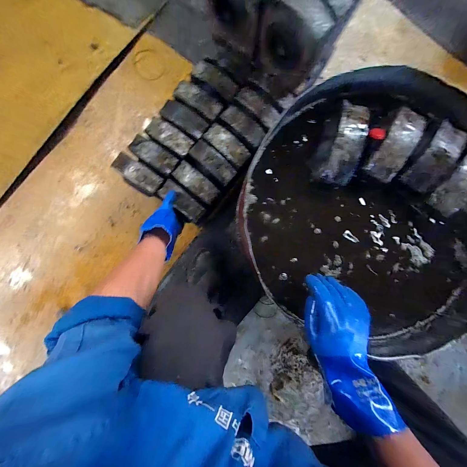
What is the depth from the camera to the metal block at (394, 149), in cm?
43.4
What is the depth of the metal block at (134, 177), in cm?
65.7
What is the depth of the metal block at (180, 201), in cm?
65.0
